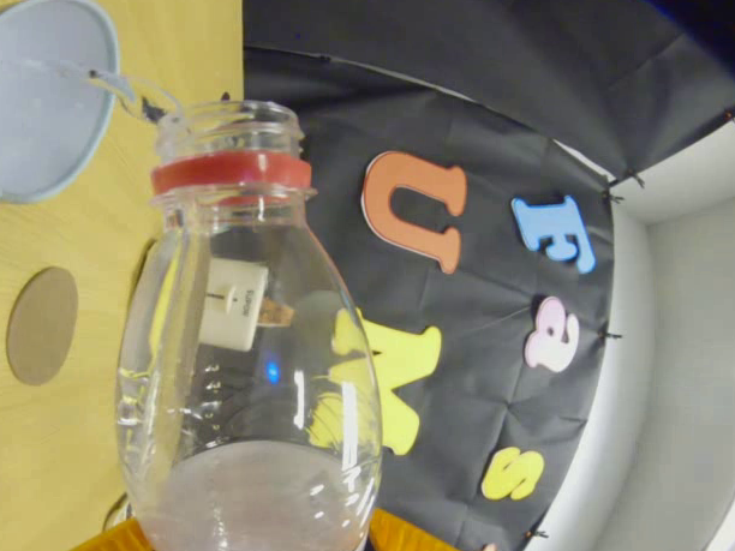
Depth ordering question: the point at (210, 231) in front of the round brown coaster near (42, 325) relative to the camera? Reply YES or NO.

YES

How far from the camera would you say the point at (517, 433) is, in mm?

1081

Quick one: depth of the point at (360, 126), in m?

0.986

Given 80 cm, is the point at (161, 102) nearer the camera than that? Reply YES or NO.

YES

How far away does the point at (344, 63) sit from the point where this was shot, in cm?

100.3

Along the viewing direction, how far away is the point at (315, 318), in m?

0.077

